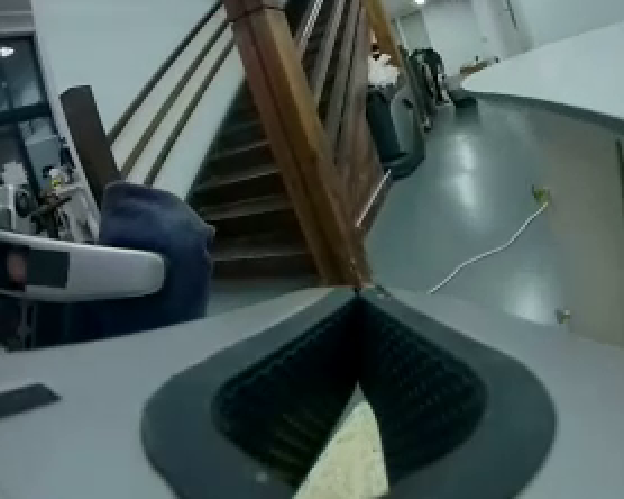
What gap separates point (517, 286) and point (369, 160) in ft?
4.037

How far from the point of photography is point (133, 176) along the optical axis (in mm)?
2040

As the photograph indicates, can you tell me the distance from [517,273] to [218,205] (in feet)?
5.833

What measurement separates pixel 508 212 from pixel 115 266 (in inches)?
62.44

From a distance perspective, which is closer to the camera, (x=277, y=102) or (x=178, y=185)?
(x=277, y=102)

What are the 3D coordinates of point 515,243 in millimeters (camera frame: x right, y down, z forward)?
(775, 20, 1221)

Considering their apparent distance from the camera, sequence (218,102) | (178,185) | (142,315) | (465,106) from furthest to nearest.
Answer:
(465,106) > (218,102) > (178,185) > (142,315)

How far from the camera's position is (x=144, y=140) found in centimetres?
209.1

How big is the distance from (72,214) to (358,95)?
1973 millimetres

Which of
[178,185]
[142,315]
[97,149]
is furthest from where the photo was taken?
[178,185]

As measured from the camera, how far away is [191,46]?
2.399m

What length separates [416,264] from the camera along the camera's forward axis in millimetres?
1410

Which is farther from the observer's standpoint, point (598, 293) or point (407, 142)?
point (407, 142)

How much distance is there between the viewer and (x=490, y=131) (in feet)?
8.218

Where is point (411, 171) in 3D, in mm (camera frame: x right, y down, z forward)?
(721, -533, 2365)

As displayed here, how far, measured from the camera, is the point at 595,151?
25.4 cm

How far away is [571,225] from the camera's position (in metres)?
0.353

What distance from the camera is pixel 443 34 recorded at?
13.857ft

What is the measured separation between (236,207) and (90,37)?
144.2cm

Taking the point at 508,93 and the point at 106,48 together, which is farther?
the point at 106,48

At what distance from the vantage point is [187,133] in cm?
238.1

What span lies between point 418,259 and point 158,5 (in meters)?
2.581

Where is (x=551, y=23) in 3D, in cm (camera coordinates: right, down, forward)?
(150.6, -130.1, 148.2)
